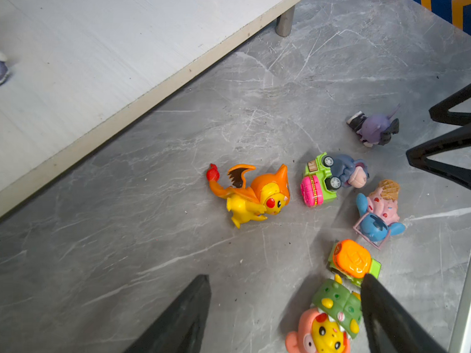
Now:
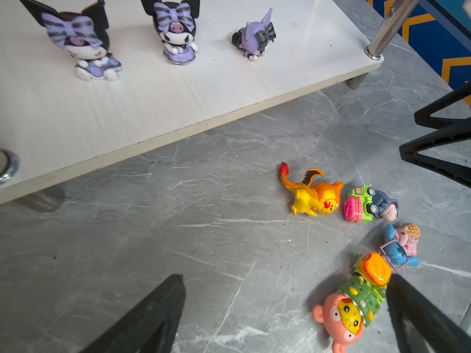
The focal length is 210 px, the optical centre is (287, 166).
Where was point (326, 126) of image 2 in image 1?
[259, 96]
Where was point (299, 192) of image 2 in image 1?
[230, 201]
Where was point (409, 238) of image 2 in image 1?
[386, 203]
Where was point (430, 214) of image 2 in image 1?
hidden
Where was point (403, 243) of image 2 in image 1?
[379, 212]
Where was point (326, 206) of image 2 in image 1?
[270, 205]
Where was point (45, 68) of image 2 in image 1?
out of view
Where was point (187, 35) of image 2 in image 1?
out of view
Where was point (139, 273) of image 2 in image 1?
out of view
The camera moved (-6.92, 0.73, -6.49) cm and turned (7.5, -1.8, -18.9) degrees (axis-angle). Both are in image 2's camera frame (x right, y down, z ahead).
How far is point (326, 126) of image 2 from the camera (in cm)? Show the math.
In image 1: (259, 96)
Lens distortion: small
Corrected for the turn = (259, 96) rotated by (-7.5, 1.8, 18.9) degrees = (285, 121)
Parallax in x = 285 − 326 = -41 px
Pixels from centre = 285 − 287 = -2 px
Depth = (focal length × move right − pixels from centre × move ahead) / parallax = (210 × (-6.92) − (-2) × (-6.49)) / (-41) = (-1453.2 − 12.98) / (-41) = -1466.18 / (-41) = 35.8 cm
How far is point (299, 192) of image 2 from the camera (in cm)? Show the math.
In image 1: (230, 201)
Lens distortion: small
Corrected for the turn = (230, 201) rotated by (-7.5, 1.8, 18.9) degrees = (223, 209)
Parallax in x = 223 − 299 = -76 px
Pixels from centre = 223 − 287 = -64 px
Depth = (focal length × move right − pixels from centre × move ahead) / parallax = (210 × (-6.92) − (-64) × (-6.49)) / (-76) = (-1453.2 − 415.36) / (-76) = -1868.56 / (-76) = 24.6 cm
